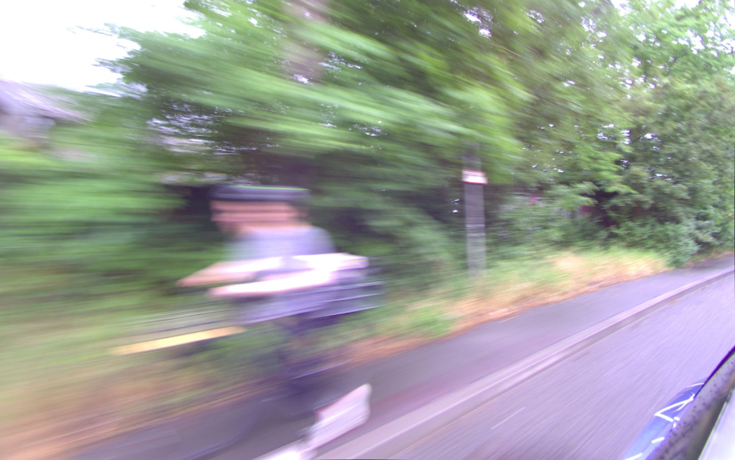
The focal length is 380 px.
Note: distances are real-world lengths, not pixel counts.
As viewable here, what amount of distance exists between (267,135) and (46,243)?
2.80 meters

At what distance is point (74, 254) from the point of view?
4.02 metres

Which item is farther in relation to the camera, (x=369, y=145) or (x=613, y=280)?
(x=613, y=280)

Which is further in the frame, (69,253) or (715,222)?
(715,222)

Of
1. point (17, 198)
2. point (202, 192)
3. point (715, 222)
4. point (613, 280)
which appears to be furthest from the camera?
point (715, 222)

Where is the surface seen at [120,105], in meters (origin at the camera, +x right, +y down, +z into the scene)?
(-2.36, -1.13, 3.70)

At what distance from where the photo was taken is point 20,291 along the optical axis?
12.0 ft

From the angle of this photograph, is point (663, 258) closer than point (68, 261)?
No

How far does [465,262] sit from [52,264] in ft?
22.1

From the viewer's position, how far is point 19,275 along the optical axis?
379cm

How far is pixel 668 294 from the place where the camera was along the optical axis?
7543 mm

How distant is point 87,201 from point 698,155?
15.8 meters

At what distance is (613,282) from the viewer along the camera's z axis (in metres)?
9.16

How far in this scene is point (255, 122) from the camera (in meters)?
3.16

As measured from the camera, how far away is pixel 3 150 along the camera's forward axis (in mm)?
7701

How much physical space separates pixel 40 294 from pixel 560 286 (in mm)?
7991

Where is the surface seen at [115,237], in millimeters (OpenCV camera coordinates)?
(-2728, 128, 4199)

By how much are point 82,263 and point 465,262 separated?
6.21 m

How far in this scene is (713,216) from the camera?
48.1 feet

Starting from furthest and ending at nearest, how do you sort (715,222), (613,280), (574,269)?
(715,222)
(613,280)
(574,269)

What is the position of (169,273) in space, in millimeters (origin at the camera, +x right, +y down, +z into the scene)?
(-1980, 478, 3900)

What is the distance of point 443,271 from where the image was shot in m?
6.56

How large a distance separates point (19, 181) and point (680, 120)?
1757 centimetres
